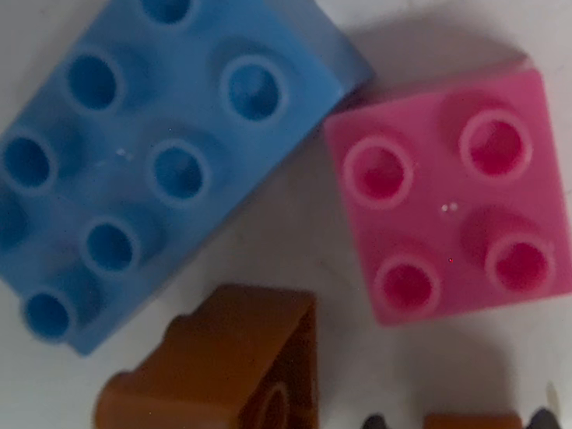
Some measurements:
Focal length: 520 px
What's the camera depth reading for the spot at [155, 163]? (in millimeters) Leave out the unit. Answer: 85
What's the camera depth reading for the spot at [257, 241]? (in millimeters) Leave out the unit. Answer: 110
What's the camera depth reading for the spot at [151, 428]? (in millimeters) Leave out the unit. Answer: 92
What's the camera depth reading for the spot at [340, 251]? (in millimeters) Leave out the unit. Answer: 105
